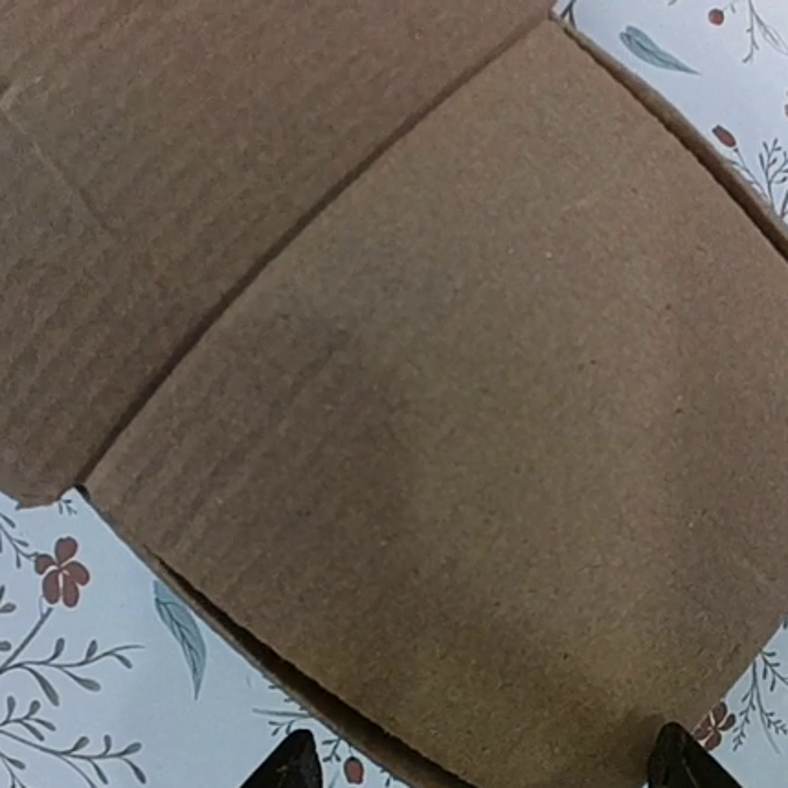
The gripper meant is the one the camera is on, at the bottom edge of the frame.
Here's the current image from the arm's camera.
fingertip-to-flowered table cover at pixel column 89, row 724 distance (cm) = 12.2
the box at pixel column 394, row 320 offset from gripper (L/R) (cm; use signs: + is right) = -1.2
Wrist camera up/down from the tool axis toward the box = up
